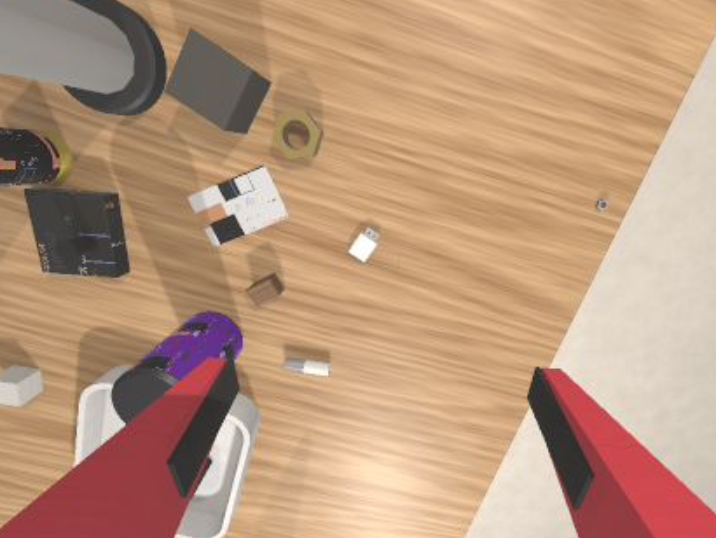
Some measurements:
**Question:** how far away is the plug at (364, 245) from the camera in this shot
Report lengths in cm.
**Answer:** The camera is 37.8 cm from the plug at (364, 245).

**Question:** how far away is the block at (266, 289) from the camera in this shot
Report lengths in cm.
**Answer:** The camera is 38.2 cm from the block at (266, 289).

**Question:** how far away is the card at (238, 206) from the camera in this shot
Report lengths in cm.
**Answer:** The camera is 38.3 cm from the card at (238, 206).

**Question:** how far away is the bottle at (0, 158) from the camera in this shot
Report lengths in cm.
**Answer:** The camera is 31.5 cm from the bottle at (0, 158).

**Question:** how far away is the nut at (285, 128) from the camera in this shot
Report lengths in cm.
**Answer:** The camera is 34.7 cm from the nut at (285, 128).

